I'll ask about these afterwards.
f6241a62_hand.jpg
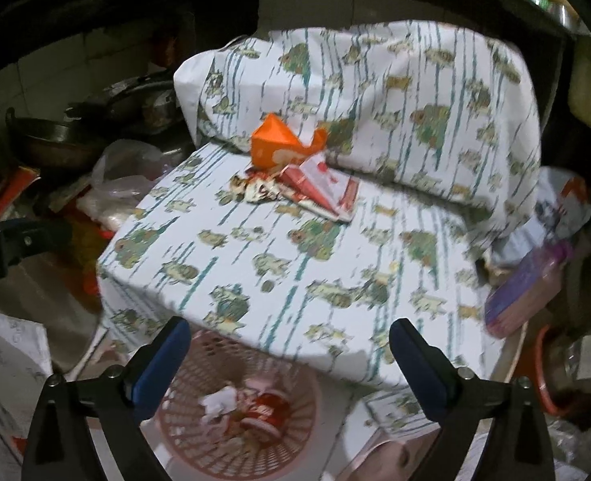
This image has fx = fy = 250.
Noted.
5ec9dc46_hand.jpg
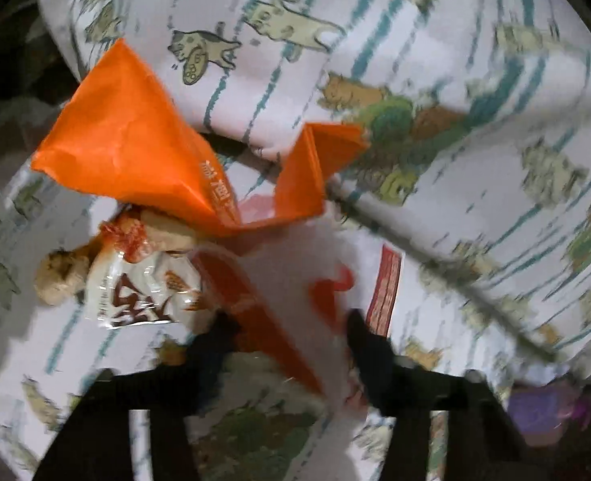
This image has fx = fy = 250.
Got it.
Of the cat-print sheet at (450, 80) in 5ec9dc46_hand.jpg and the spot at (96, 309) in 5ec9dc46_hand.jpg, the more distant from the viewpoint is the spot at (96, 309) in 5ec9dc46_hand.jpg.
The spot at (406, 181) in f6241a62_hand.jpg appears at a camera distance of 38.9 centimetres.
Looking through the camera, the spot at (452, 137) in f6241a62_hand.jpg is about 31.0 centimetres away.
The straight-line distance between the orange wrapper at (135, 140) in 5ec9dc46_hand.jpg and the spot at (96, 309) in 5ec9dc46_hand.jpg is 10.8 centimetres.
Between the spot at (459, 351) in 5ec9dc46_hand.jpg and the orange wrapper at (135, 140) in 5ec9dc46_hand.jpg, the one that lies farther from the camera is the spot at (459, 351) in 5ec9dc46_hand.jpg.
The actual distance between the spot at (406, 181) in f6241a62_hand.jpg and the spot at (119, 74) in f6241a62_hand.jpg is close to 93.3 centimetres.
